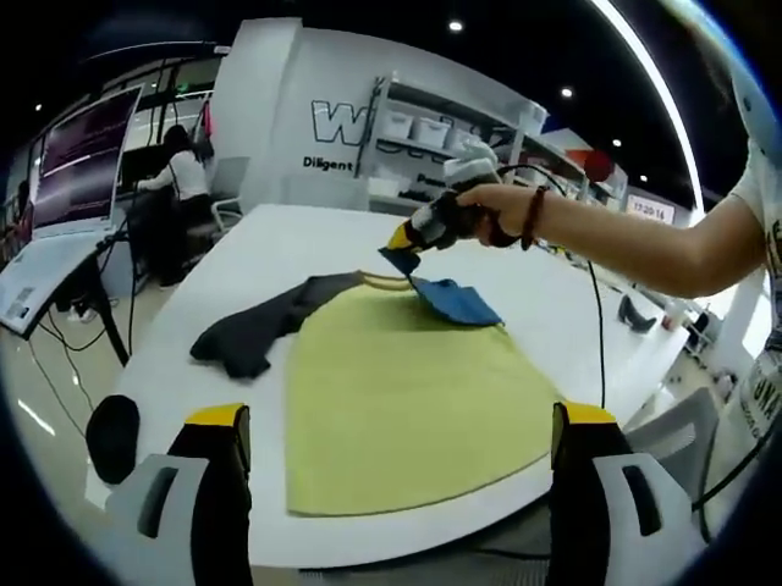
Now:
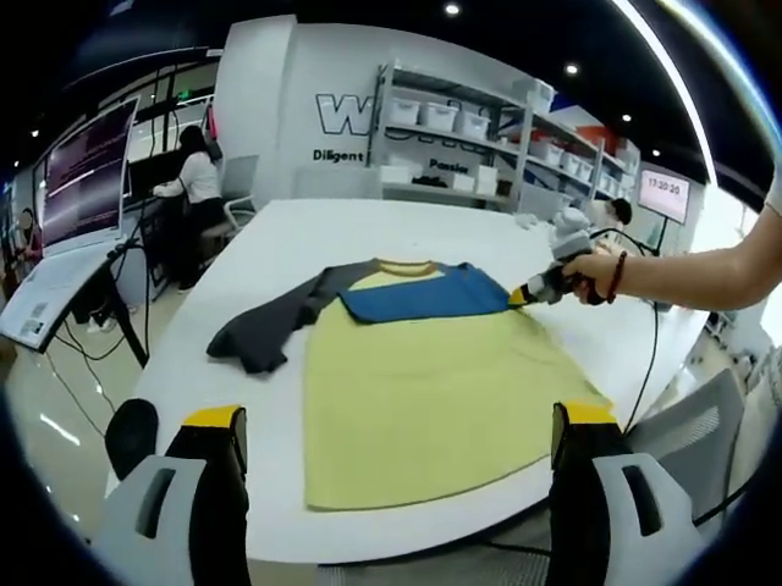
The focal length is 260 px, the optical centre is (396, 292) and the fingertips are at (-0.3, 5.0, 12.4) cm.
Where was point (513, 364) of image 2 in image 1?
[489, 379]
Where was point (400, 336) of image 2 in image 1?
[382, 347]
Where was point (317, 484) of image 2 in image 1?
[298, 489]
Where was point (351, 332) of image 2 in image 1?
[334, 341]
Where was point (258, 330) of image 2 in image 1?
[242, 334]
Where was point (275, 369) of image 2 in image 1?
[258, 374]
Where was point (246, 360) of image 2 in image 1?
[229, 364]
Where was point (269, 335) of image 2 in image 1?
[253, 340]
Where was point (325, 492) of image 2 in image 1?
[307, 498]
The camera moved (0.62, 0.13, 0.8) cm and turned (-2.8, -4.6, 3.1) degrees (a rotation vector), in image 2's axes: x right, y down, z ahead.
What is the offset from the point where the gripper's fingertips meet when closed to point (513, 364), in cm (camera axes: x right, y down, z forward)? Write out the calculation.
Same point in image 1: (489, 379)
Lens distortion: small
With the camera's turn undone = (489, 379) rotated by (2.8, 4.6, -3.1) degrees = (516, 362)
Parallax in x = 516 - 513 = 3 px, too small to triangulate
Depth by eye: about 30.9 cm
Right of the camera: about 15.4 cm
Down from the camera: about 9.5 cm
From the fingertips = (right, down, depth) - fingertips = (15.4, 9.5, 30.9) - (-0.3, 5.0, 12.4) = (15.7, 4.5, 18.5) cm
Would closing now pinch that exact spot? no
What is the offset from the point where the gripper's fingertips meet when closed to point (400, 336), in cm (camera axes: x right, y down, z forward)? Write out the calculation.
Same point in image 1: (382, 347)
Lens distortion: small
With the camera's turn undone = (382, 347) rotated by (2.8, 4.6, -3.1) degrees = (406, 334)
Parallax in x = 406 - 400 = 6 px, too small to triangulate
Depth by eye: about 33.7 cm
Right of the camera = (x - centre x) * depth / focal length = (400 - 396) * 33.7 / 260 = 0.5 cm
Down from the camera = (y - centre y) * depth / focal length = (336 - 292) * 33.7 / 260 = 5.7 cm
From the fingertips = (right, down, depth) - fingertips = (0.5, 5.7, 33.7) - (-0.3, 5.0, 12.4) = (0.8, 0.7, 21.3) cm
Would closing now pinch that exact spot? no
